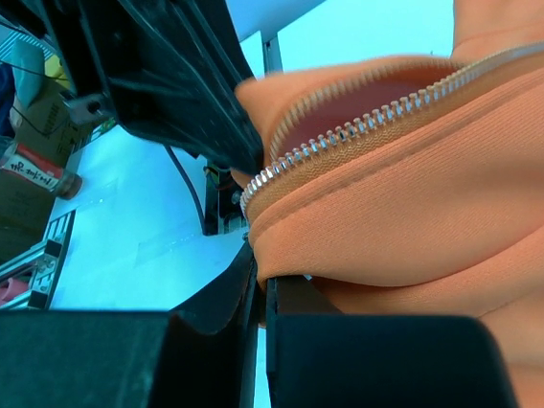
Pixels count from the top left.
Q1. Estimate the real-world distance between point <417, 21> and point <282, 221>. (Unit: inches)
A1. approximately 20.0 in

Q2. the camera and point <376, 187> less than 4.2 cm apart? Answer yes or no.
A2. no

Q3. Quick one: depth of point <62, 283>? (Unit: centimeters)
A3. approximately 71.3 cm

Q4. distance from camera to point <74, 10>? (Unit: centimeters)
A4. approximately 14.8 cm

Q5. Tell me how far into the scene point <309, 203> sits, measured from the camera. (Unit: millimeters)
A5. approximately 101 mm

